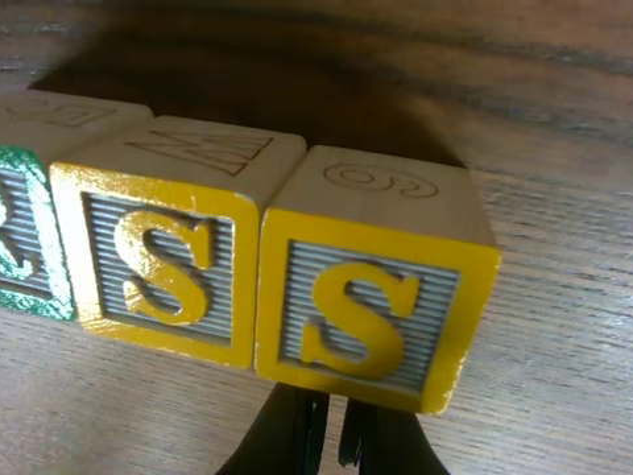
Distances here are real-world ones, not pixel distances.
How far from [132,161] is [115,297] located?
22 mm

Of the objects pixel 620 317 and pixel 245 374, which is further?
pixel 245 374

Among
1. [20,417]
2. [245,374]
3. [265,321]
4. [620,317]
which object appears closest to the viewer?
[265,321]

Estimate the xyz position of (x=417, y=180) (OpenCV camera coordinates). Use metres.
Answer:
(0.016, -0.009, 0.068)

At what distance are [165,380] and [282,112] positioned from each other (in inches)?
3.30

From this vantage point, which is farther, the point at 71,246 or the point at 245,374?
the point at 245,374

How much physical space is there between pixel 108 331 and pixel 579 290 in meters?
0.087

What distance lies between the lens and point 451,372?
0.199 ft

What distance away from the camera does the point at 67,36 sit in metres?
0.080

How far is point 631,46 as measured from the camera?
64 millimetres

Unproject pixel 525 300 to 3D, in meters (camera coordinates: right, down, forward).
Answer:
(0.042, 0.013, 0.087)

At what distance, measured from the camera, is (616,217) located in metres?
0.076

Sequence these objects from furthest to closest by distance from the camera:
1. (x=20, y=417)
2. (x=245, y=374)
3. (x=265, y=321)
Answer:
(x=20, y=417) → (x=245, y=374) → (x=265, y=321)

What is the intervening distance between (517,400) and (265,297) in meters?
0.073

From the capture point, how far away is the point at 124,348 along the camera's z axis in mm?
117

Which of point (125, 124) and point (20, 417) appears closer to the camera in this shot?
point (125, 124)

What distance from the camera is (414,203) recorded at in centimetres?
6.0

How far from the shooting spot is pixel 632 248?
0.078 m

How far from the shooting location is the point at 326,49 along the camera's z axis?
72mm

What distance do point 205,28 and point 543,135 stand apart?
0.200ft

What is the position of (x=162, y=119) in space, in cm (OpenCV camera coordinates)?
(-2.9, -2.2, 8.0)

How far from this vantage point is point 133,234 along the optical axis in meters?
0.060
